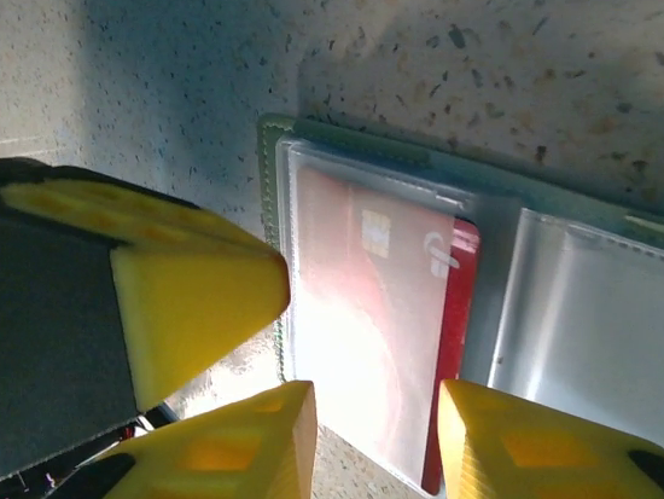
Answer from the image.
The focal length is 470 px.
The straight-line distance between the gripper tips and the sleeved red card at column 383, row 262 is 3 cm.
